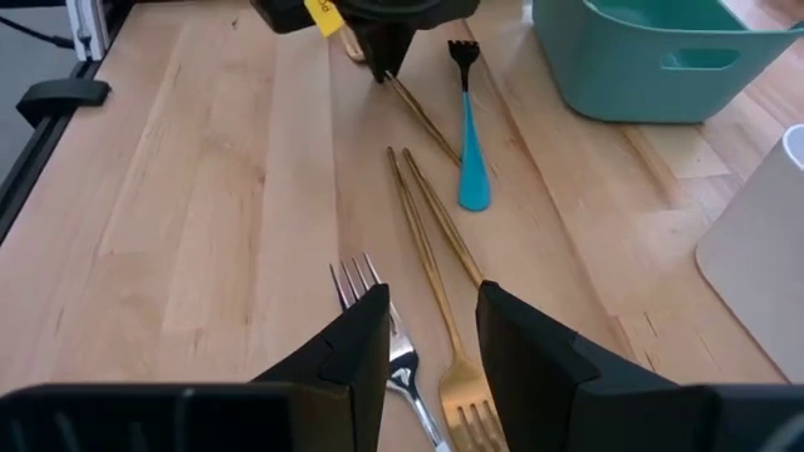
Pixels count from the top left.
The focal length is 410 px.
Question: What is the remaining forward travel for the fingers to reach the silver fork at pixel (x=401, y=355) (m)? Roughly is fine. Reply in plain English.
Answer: Along where the gripper points, the separation between its tips and the silver fork at pixel (x=401, y=355) is 0.07 m.

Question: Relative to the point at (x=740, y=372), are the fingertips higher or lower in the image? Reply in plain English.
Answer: In the image, the fingertips appear higher than the point at (x=740, y=372).

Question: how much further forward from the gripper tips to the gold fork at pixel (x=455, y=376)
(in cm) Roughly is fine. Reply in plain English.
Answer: The gold fork at pixel (x=455, y=376) lies ahead of the gripper tips, along the gripper axis, by 6 cm.

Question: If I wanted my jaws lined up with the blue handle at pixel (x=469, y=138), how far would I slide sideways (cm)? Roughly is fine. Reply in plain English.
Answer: I need to move sideways to line up with the blue handle at pixel (x=469, y=138), and the move is 4 cm right.

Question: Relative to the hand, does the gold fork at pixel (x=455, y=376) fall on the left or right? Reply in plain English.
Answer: From the hand's current position, the gold fork at pixel (x=455, y=376) is to the right.

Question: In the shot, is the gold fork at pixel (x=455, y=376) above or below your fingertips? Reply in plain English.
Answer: The gold fork at pixel (x=455, y=376) appears below the fingertips in the shot.

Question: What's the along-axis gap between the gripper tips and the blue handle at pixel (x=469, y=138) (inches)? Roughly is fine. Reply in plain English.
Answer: Projected onto the approach axis, the distance from the fingertips to the blue handle at pixel (x=469, y=138) comes to 8 in.

